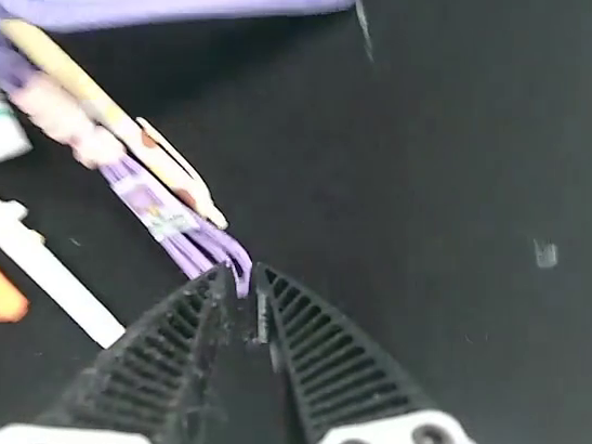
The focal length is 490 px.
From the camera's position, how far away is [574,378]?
0.355 m

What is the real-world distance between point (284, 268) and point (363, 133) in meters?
0.089

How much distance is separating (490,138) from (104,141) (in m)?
0.235

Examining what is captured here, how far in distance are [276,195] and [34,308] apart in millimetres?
121

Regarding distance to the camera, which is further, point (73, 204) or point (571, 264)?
point (571, 264)

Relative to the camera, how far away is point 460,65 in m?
0.303

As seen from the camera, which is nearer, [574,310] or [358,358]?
[358,358]

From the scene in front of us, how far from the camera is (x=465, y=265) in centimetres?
31.1

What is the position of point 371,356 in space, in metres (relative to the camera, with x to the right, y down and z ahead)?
(0.015, 0.027, 0.098)

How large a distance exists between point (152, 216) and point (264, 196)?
0.059m

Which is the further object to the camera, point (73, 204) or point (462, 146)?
point (462, 146)

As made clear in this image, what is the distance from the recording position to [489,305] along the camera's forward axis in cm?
32.0

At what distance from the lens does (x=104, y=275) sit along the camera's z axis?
217 millimetres

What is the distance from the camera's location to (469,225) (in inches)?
12.24

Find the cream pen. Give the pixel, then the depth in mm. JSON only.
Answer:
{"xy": [104, 103], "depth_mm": 205}

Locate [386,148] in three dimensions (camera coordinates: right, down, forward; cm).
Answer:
(5.3, -4.2, 28.2)

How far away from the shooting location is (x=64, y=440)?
0.075 metres

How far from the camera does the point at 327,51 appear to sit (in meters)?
0.263
